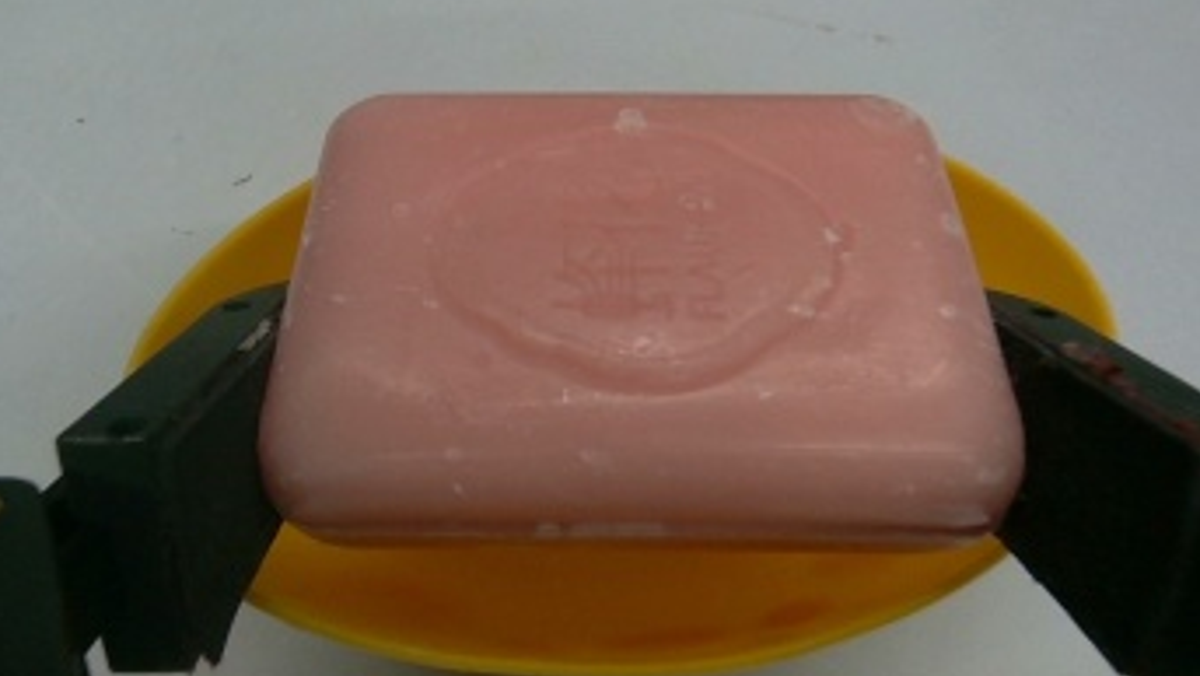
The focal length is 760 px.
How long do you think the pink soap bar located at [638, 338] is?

0.071 meters

